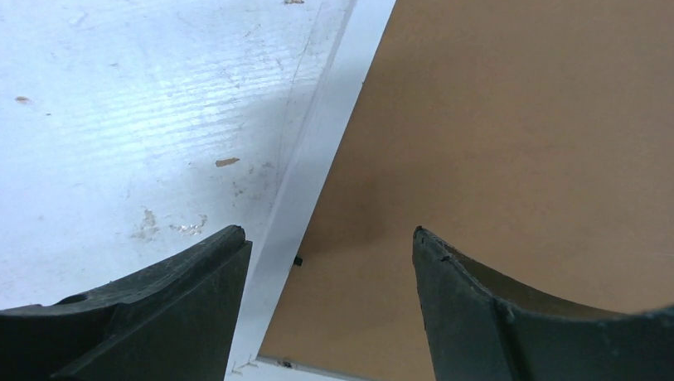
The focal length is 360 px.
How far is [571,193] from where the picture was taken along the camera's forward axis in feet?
0.701

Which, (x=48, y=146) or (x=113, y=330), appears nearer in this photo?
(x=113, y=330)

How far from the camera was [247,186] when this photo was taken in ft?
0.651

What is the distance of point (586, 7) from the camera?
7.69 inches

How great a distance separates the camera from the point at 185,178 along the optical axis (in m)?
0.192

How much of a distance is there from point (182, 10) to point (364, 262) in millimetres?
159

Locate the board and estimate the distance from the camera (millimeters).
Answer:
[521, 132], 201 millimeters

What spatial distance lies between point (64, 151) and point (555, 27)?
0.871 feet

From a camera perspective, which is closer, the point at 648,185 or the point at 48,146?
the point at 48,146

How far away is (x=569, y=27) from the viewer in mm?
195

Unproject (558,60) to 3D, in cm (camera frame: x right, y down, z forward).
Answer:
(12.3, -7.3, 19.7)

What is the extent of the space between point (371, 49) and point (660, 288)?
25.7cm

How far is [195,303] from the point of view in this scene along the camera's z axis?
0.318ft

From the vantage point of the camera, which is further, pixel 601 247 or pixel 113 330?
pixel 601 247

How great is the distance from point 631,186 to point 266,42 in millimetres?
237

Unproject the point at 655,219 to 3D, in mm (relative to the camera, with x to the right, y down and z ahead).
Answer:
(209, 19, 231)

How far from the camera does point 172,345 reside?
0.277ft

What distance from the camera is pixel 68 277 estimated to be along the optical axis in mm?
190
